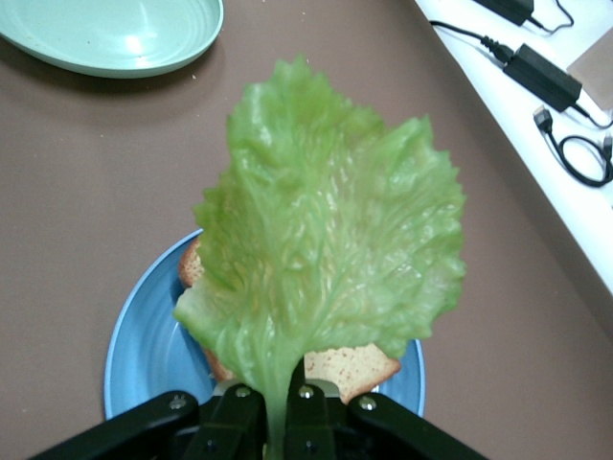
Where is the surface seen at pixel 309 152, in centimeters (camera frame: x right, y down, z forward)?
(0.0, -2.6, 12.4)

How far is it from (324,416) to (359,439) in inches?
0.49

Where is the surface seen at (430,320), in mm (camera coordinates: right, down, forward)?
(44, 32, 133)

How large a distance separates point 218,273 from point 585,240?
450 mm

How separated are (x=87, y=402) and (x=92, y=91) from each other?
237 mm

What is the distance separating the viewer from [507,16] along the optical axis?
1.992 ft

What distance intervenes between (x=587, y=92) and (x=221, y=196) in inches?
26.72

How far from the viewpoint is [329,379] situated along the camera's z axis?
7.81 inches

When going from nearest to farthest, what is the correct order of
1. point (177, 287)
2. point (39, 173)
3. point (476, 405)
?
point (177, 287)
point (39, 173)
point (476, 405)

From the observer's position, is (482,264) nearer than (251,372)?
No

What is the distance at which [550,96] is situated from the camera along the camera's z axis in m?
0.521

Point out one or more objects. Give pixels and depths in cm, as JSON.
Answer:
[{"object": "lettuce", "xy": [326, 249], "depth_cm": 12.3}]

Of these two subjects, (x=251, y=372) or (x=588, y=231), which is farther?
(x=588, y=231)

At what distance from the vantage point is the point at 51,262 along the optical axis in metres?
0.234

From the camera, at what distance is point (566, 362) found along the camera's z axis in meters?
0.330

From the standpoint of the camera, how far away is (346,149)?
125 millimetres

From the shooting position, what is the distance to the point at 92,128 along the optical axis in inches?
11.23

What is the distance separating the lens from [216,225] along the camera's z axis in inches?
5.30
